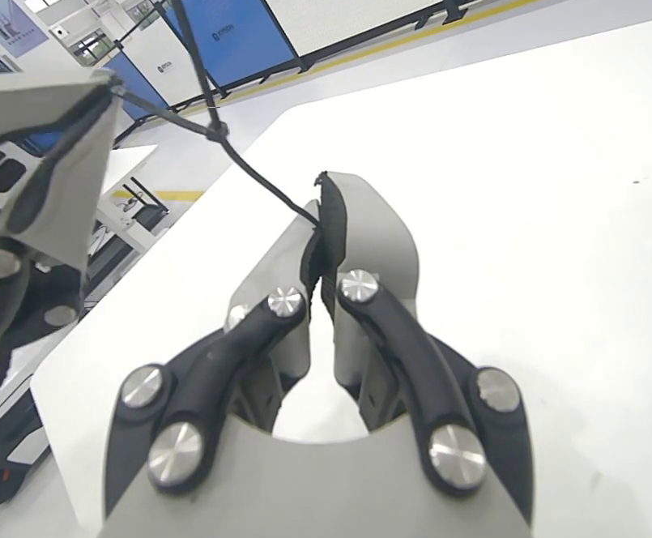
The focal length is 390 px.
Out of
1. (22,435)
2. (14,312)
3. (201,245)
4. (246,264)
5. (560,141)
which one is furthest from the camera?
(22,435)

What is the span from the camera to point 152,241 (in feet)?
4.976

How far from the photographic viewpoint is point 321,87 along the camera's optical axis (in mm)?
2359

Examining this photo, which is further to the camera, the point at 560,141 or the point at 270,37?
the point at 270,37

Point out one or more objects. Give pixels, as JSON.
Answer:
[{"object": "thin black zip tie", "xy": [257, 179]}, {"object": "small junction", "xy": [219, 132]}]

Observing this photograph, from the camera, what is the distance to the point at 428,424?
6.7cm

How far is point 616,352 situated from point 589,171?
5.34 inches

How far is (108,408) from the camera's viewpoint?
36.8 cm

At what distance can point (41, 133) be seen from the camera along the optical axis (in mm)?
82

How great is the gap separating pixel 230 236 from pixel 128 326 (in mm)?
157

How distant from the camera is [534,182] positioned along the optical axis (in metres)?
0.272

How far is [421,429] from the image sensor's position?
0.067 metres

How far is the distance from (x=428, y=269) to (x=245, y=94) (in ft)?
11.362

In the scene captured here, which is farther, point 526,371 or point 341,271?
point 526,371

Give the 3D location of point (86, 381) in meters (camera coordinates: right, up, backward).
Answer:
(-0.253, -0.114, -0.416)

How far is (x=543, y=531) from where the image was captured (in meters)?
0.171

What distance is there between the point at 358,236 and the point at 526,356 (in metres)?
0.159

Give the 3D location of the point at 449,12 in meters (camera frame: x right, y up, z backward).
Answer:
(0.755, 1.540, -1.937)
